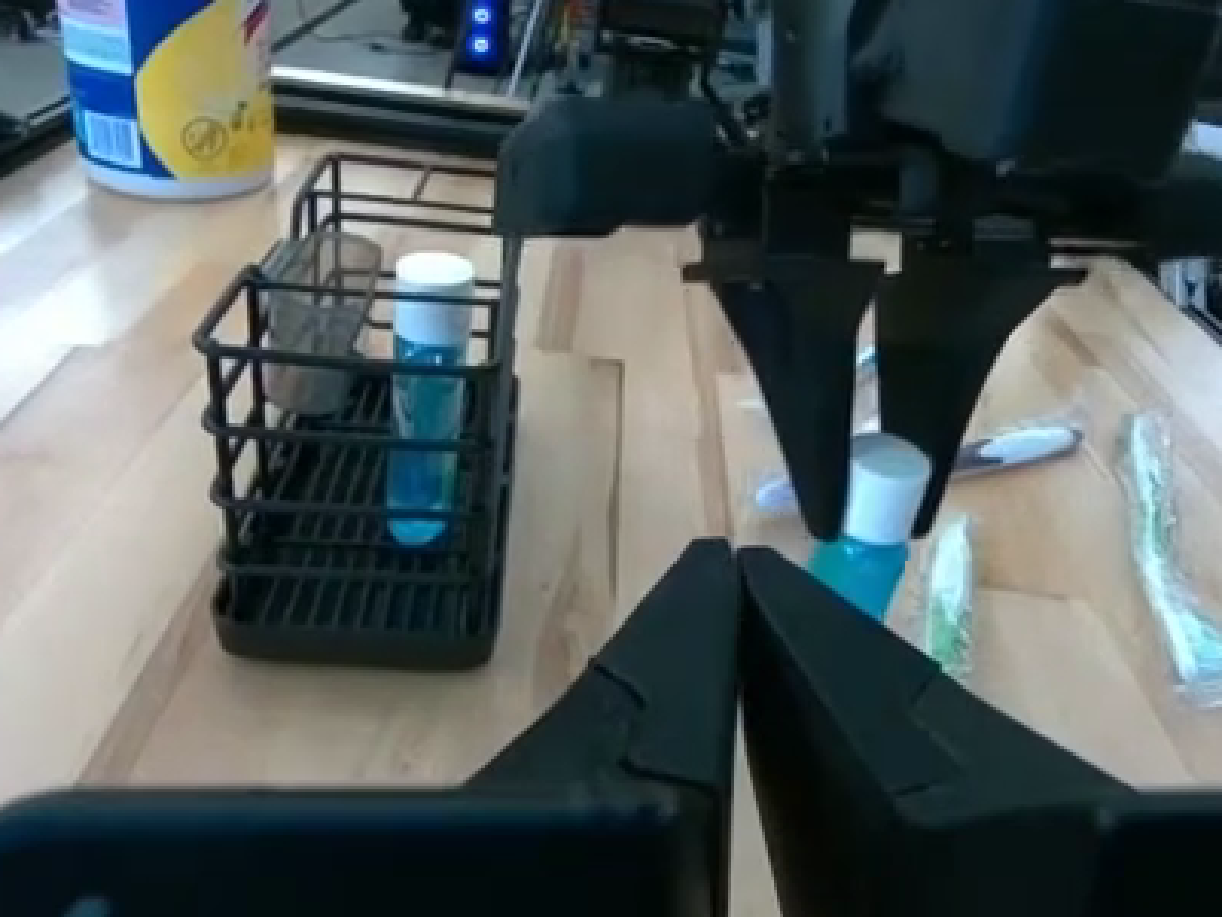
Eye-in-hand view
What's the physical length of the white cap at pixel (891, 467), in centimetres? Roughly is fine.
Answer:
3
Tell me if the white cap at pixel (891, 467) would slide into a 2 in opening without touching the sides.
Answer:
Yes.
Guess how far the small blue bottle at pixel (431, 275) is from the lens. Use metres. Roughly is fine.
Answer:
0.31
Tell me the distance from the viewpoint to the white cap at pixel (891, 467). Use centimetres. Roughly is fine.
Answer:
25
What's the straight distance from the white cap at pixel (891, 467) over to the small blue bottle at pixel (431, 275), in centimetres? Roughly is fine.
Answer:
15
